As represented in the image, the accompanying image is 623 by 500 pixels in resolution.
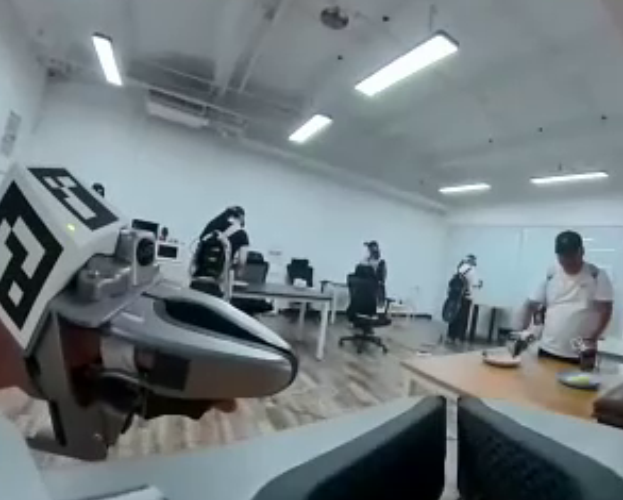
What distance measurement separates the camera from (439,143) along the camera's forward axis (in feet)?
18.054

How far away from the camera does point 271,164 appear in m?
5.963

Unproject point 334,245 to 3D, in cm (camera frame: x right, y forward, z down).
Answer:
(43.6, 634.8, -7.9)

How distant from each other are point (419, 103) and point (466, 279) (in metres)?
2.922

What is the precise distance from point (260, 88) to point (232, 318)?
550.9 cm

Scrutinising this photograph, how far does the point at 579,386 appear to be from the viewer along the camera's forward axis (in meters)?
1.125

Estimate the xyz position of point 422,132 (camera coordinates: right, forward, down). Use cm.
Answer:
(183.0, 525.5, -209.3)

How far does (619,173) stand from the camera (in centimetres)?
344.2

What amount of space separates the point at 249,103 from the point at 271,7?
2422 mm

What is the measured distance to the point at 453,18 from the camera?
96.40 inches

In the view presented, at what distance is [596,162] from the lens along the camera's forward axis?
3.771 meters

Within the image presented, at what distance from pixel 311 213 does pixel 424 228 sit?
2.460m

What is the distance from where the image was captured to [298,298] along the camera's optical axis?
12.320 feet

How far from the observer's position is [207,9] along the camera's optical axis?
3.196 m

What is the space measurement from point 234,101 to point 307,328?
12.364 feet

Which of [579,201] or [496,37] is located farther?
[579,201]

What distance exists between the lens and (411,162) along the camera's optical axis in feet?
20.006

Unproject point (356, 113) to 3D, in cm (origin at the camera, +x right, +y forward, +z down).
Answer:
(63.5, 523.0, -228.6)

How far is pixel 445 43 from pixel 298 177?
4.427 metres

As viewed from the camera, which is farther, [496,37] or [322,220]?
[322,220]

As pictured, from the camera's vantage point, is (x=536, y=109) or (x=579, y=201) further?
(x=579, y=201)

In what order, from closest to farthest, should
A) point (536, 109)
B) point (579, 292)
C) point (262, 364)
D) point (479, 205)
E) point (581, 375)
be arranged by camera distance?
point (262, 364)
point (581, 375)
point (579, 292)
point (536, 109)
point (479, 205)

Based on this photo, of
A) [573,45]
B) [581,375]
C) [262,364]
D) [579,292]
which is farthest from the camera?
[573,45]
